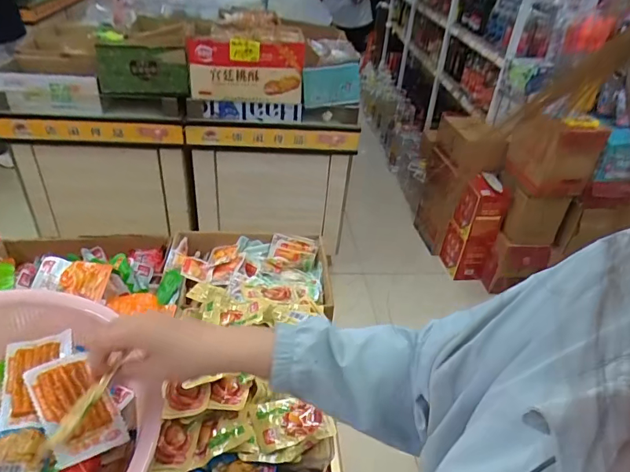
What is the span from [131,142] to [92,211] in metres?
0.423

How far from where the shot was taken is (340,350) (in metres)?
0.424

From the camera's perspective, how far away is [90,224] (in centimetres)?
197.1

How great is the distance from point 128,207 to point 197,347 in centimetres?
167.4

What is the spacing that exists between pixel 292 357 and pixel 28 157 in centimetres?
174.3

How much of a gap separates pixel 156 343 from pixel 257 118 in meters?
1.425

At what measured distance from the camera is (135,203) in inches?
75.34

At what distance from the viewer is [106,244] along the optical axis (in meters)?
1.024

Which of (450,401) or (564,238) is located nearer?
(450,401)

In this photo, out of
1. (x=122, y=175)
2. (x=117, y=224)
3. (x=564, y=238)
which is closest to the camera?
(x=122, y=175)

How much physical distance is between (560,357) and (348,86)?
1.631 metres

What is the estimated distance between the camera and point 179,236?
104.4 centimetres

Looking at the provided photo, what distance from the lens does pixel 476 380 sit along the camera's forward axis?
32.3 centimetres

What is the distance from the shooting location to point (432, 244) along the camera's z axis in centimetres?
239.7

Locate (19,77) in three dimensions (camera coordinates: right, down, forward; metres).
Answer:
(-1.046, -0.560, 1.572)

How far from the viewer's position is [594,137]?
82.36 inches

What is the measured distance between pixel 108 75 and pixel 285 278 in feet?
3.723

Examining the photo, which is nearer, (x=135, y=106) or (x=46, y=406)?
(x=46, y=406)

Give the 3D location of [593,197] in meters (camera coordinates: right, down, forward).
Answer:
(1.298, -0.180, 2.072)

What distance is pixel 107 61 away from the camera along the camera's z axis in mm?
1576

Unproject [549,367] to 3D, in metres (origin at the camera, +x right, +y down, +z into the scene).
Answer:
(0.138, 0.077, 0.261)

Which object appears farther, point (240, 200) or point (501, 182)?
point (501, 182)

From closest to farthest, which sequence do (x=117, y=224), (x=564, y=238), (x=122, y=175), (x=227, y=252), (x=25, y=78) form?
(x=227, y=252) < (x=25, y=78) < (x=122, y=175) < (x=117, y=224) < (x=564, y=238)
